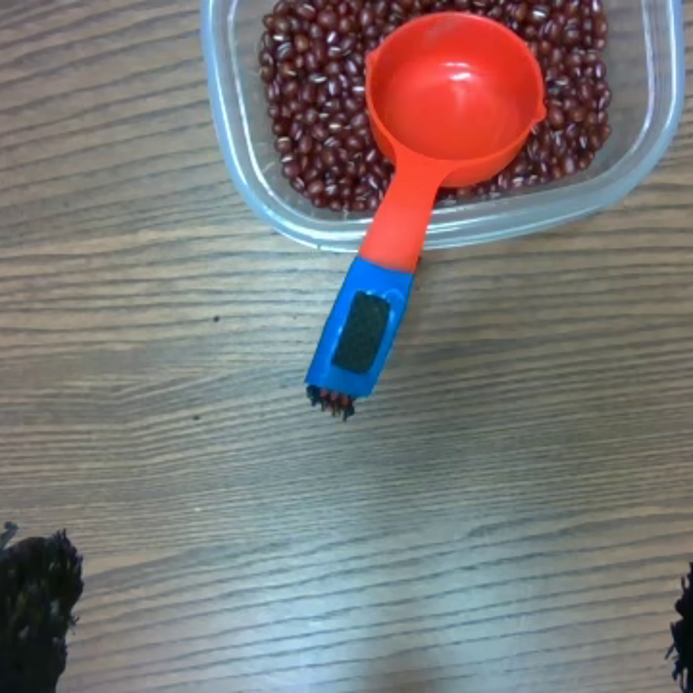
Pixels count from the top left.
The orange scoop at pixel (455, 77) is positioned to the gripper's right.
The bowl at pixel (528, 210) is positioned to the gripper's right.
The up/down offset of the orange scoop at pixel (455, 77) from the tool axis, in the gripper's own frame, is 6.4 centimetres up.
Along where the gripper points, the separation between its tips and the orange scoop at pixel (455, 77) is 19.6 centimetres.
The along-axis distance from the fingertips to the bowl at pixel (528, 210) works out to 14.7 centimetres.
